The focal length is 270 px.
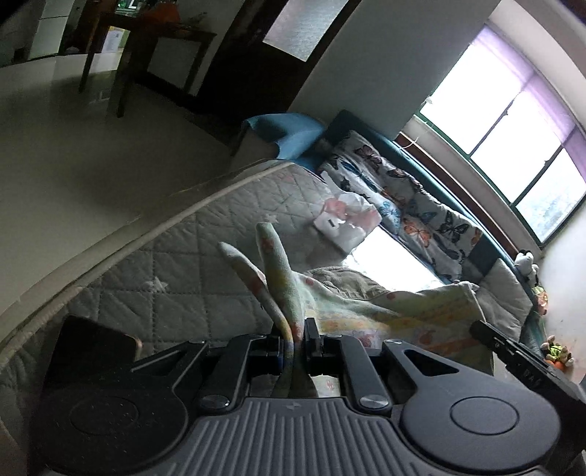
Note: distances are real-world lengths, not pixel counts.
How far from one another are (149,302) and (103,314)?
49 mm

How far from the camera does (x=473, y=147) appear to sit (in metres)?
2.040

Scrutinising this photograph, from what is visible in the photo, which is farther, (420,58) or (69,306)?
(420,58)

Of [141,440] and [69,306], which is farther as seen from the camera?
[69,306]

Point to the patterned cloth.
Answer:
[385,311]

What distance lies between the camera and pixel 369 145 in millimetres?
1598

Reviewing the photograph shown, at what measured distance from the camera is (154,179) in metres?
1.337

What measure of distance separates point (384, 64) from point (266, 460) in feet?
6.686

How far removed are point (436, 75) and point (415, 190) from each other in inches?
33.69

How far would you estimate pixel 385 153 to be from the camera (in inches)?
64.40

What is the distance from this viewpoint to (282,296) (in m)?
0.144

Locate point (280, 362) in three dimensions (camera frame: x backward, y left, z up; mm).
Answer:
(-101, 6, -41)

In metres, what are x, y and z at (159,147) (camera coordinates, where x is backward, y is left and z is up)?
(-1.554, 0.902, 0.742)

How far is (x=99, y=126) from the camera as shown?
1368mm

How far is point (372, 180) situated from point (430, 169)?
0.645 meters

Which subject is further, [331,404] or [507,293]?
[507,293]

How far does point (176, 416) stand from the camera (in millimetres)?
51

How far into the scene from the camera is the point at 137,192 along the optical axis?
1218mm
